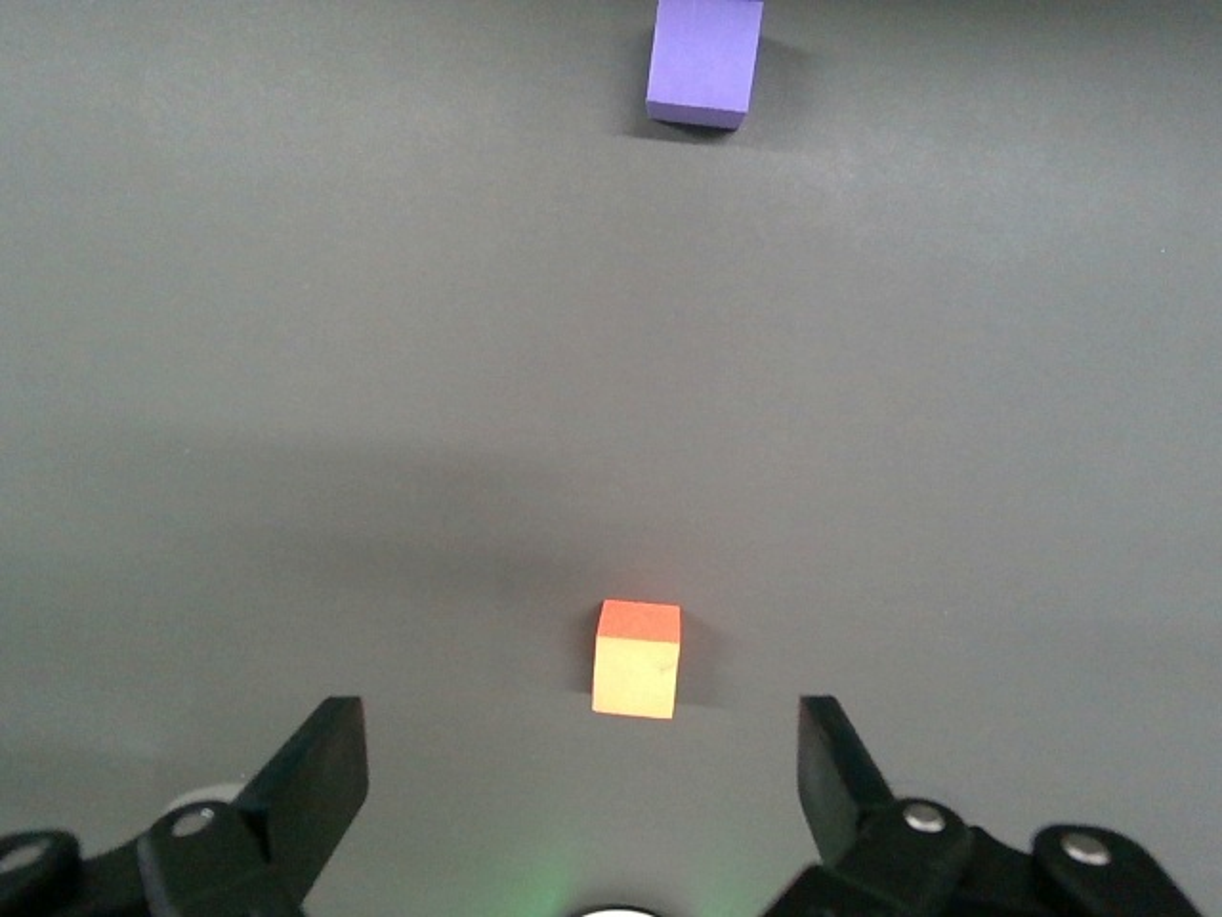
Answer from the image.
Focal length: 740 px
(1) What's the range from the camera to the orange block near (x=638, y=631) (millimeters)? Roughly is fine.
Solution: 540 mm
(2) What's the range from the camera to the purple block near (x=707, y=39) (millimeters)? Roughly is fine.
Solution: 427 mm
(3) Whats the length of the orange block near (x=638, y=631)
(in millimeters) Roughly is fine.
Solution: 85 mm
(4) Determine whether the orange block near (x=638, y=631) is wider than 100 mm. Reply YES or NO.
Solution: NO
